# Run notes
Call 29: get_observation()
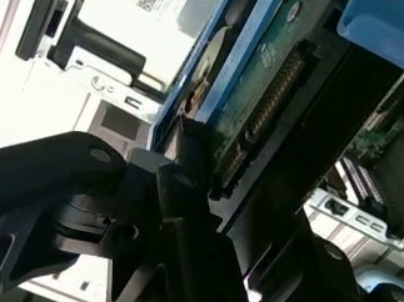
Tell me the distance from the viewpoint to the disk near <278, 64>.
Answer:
Looks like 12.2 cm.
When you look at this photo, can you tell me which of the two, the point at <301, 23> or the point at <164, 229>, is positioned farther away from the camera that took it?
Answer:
I think the point at <301, 23>.
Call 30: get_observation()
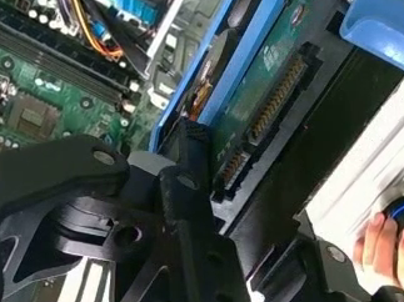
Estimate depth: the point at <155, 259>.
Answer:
I'd say 9.8 cm.
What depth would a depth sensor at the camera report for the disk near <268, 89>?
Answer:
12.2 cm from the camera.
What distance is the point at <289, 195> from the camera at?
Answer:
Its depth is about 12.8 cm.
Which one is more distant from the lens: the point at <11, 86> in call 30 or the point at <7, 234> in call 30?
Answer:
The point at <11, 86> in call 30 is farther.
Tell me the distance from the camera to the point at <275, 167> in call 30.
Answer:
That's 12.5 cm.
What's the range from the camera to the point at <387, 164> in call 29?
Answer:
Somewhere near 52.4 cm.
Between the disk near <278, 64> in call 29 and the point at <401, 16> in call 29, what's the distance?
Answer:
That's roughly 3.0 cm.
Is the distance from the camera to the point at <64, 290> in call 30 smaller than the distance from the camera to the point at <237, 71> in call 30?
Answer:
no
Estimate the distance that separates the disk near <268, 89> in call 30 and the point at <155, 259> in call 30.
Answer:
About 5.1 cm, straight-line.
